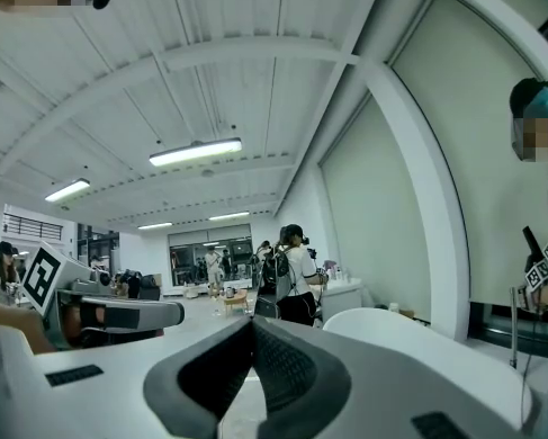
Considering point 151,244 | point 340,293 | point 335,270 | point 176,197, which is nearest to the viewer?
point 340,293

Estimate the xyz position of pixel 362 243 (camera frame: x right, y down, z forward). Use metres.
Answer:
(1.058, 0.273, 1.908)

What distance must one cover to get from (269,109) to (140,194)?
3.160 m

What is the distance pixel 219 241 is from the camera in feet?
15.068

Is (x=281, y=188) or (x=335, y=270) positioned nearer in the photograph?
(x=335, y=270)

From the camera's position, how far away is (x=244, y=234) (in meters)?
4.705

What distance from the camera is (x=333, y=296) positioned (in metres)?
1.604

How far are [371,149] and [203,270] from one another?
15.397 ft

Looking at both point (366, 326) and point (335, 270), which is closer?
point (366, 326)

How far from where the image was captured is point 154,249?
4.233 meters

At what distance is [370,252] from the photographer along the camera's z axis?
177.6 centimetres

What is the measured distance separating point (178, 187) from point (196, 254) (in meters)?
2.138

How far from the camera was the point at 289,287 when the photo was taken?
131.4 cm

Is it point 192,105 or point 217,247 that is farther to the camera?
point 217,247

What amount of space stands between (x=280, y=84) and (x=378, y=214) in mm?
1664

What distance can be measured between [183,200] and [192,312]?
2.831m

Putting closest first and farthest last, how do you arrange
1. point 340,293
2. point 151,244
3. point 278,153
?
point 340,293
point 278,153
point 151,244

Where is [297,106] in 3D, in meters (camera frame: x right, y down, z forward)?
(0.310, -1.379, 1.892)

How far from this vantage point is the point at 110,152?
1.706 m

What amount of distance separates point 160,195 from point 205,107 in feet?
8.508

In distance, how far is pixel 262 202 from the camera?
14.330 ft

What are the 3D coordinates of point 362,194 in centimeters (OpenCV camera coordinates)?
(100.7, -29.4, 183.7)

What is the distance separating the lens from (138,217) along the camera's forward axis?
3857mm
